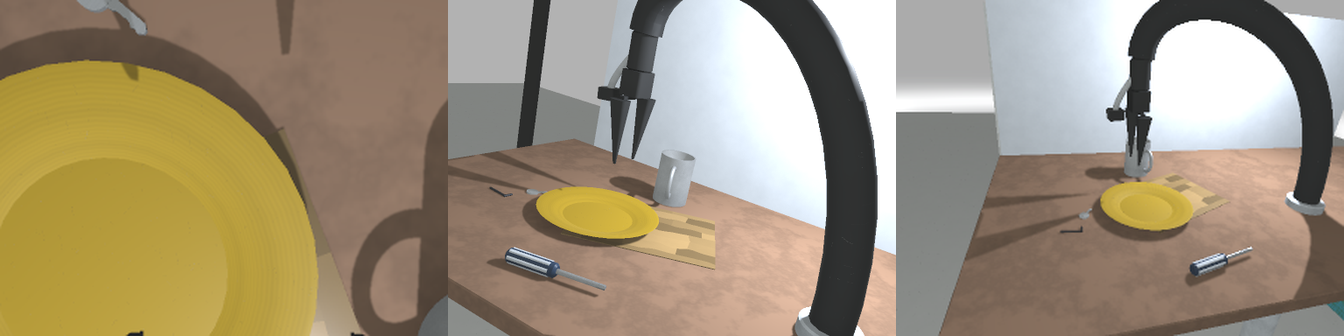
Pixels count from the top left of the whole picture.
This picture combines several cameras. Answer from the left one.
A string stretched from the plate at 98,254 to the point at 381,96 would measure 177 millimeters.
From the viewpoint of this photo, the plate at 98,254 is 205 millimeters away.
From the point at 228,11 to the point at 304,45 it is 44 millimeters.
